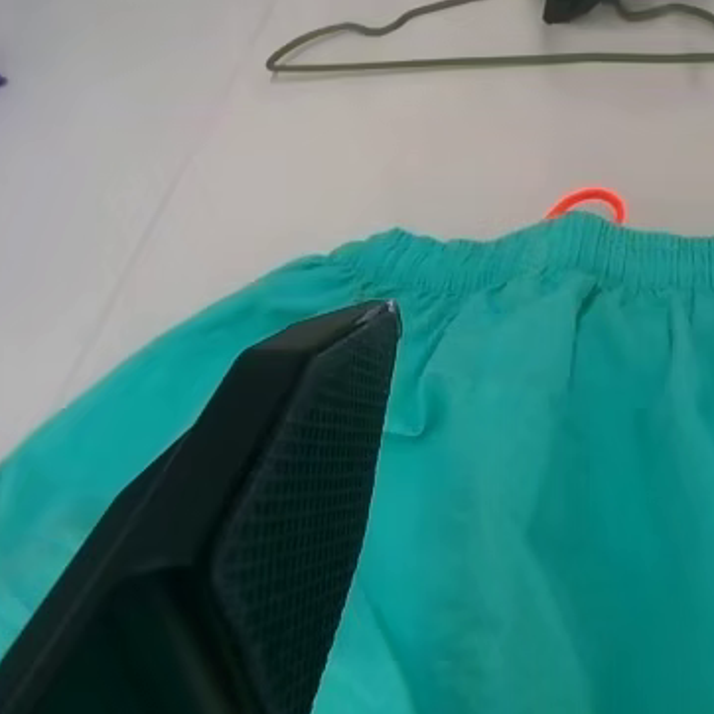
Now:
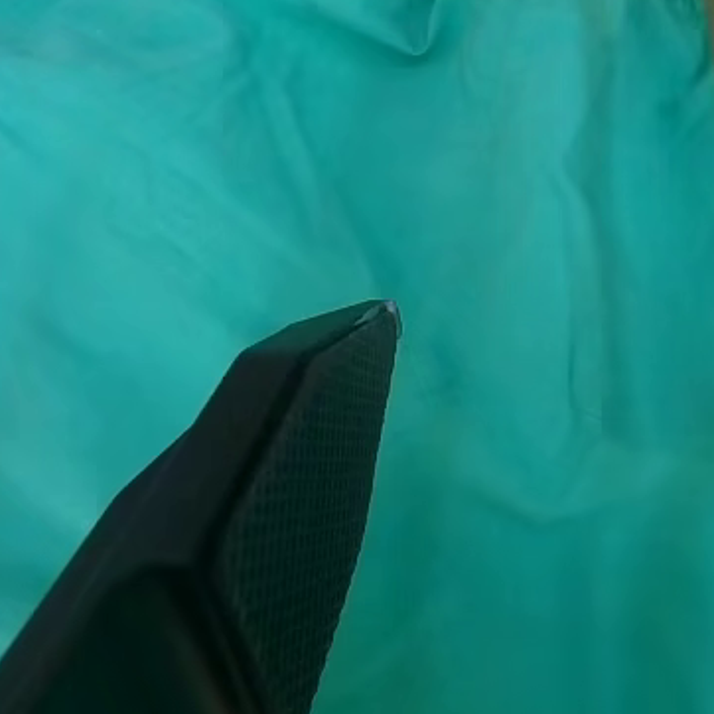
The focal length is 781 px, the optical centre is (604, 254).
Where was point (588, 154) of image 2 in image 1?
[567, 499]
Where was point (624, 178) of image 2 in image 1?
[603, 513]
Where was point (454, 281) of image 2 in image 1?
[471, 657]
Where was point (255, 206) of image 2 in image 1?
hidden
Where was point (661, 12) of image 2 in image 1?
[620, 323]
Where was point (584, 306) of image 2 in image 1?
[584, 659]
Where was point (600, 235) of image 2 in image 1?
[589, 580]
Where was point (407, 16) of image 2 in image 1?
[404, 401]
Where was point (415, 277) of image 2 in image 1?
[439, 660]
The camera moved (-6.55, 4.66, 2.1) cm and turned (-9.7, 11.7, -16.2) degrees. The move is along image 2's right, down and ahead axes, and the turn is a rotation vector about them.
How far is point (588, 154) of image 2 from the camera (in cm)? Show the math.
In image 1: (567, 499)
Lens distortion: small
Without the rotation = (567, 499) rotated by (9.7, -11.7, 16.2) degrees = (360, 325)
Disparity in x = 360 − 588 = -228 px
Pixels from centre = 360 − 604 = -244 px
Depth = (focal length × move right − pixels from centre × move ahead) ÷ disparity = (781 × (-6.55) − (-244) × 2.1) ÷ (-228) = (-5115.55 − (-512.4)) ÷ (-228) = -4603.15 ÷ (-228) = 20.2 cm
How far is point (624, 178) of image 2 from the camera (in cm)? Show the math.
In image 1: (603, 513)
Lens distortion: small
Without the rotation = (603, 513) rotated by (9.7, -11.7, 16.2) degrees = (392, 347)
Disparity in x = 392 − 624 = -232 px
Pixels from centre = 392 − 604 = -212 px
Depth = (focal length × move right − pixels from centre × move ahead) ÷ disparity = (781 × (-6.55) − (-212) × 2.1) ÷ (-232) = (-5115.55 − (-445.2)) ÷ (-232) = -4670.35 ÷ (-232) = 20.1 cm
